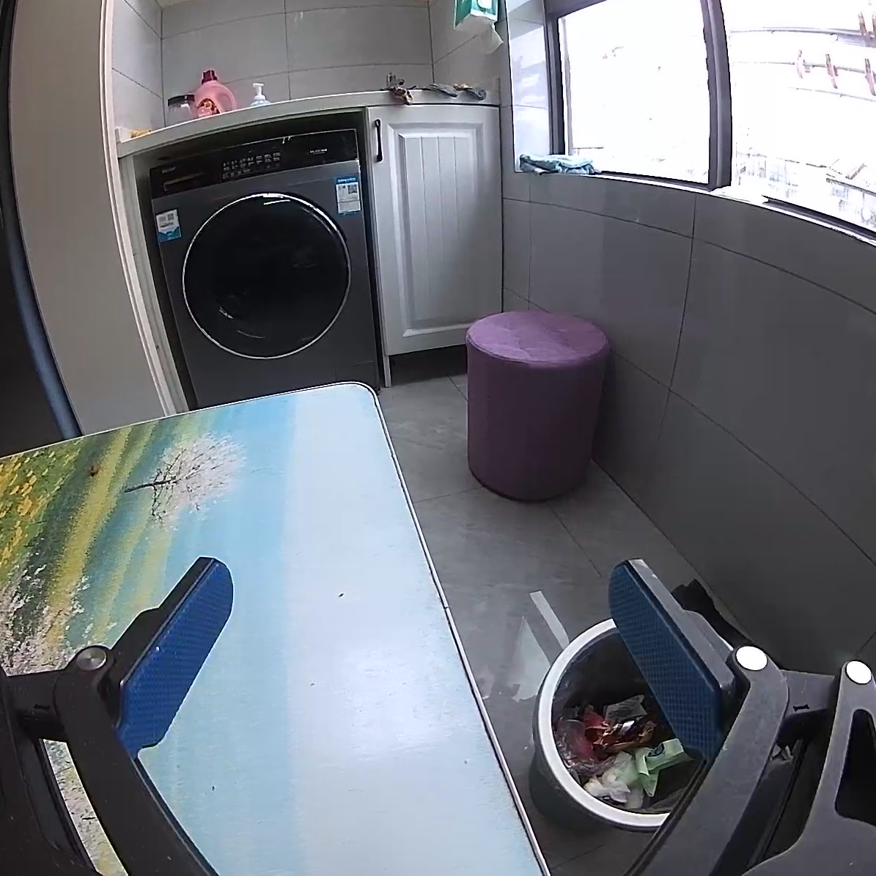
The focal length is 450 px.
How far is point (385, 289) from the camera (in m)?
1.311
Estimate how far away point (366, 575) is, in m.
0.274
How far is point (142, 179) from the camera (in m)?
0.933
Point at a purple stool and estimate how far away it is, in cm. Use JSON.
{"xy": [535, 400], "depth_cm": 85.4}
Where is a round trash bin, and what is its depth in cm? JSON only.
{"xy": [556, 693], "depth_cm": 37.8}
